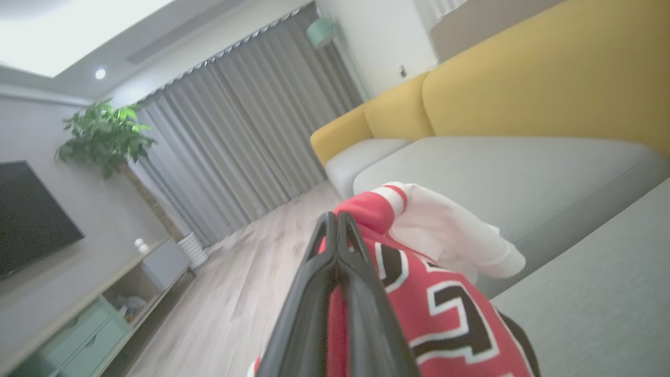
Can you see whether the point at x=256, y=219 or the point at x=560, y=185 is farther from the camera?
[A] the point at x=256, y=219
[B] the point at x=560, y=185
A
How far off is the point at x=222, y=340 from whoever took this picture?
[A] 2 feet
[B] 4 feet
B
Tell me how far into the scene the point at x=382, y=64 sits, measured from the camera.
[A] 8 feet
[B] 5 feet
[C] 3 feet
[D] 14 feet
A
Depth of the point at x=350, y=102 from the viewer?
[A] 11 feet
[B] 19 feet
A
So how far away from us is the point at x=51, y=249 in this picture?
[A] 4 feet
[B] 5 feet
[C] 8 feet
B
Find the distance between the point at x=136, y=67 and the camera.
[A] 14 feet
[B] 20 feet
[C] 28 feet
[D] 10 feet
D
